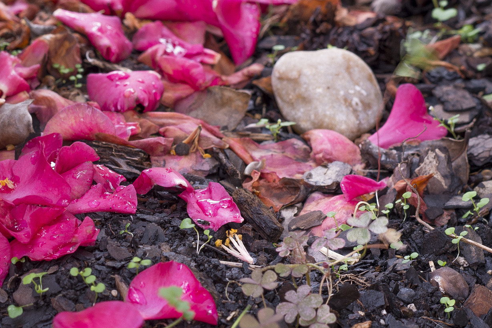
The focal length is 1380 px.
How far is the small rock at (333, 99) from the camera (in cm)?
73.9
